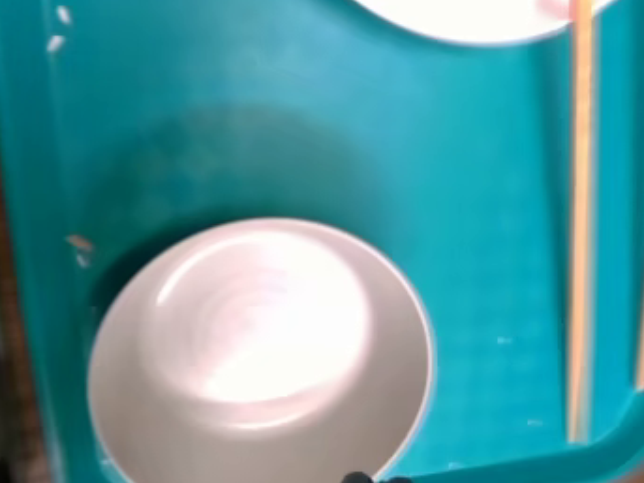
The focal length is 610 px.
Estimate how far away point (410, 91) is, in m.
0.243
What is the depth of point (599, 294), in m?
0.302
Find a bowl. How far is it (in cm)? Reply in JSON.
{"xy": [261, 361], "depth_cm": 26.0}
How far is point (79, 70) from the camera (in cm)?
20.9
